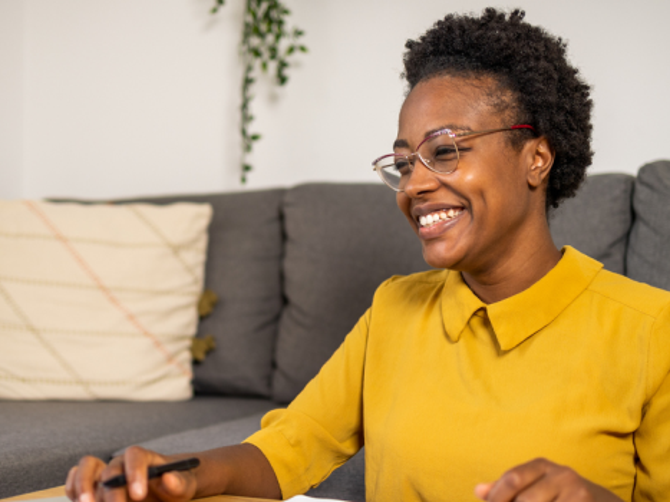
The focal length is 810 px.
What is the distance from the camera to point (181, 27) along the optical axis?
8.50ft

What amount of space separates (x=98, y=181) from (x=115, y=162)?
0.09 m

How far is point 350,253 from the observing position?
6.26 feet

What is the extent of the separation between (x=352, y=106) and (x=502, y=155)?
55.9 inches

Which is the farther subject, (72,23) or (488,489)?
(72,23)

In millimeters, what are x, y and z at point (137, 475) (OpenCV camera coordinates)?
(-180, 204, 721)

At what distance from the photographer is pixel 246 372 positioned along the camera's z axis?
6.51 ft

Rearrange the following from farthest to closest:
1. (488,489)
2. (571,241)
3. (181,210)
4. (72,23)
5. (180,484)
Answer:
(72,23) → (181,210) → (571,241) → (180,484) → (488,489)

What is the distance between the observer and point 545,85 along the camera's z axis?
1012 millimetres

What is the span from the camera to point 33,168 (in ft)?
9.12

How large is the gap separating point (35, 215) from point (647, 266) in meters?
1.41

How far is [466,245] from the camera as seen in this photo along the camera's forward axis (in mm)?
978

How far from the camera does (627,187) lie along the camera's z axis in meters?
1.76

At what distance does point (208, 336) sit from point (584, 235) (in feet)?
2.99

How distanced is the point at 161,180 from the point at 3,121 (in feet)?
1.92

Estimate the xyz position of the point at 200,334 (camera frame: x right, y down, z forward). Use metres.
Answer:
(-0.34, 0.21, 2.04)

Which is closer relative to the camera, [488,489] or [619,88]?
[488,489]

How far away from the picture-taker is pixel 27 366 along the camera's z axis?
1819mm

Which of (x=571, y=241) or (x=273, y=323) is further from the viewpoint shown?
(x=273, y=323)

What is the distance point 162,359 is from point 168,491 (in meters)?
1.18

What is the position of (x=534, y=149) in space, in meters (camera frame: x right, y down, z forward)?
(0.25, -0.13, 1.02)

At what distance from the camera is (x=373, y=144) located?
233 centimetres

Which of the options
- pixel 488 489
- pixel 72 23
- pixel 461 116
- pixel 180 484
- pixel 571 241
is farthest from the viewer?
pixel 72 23
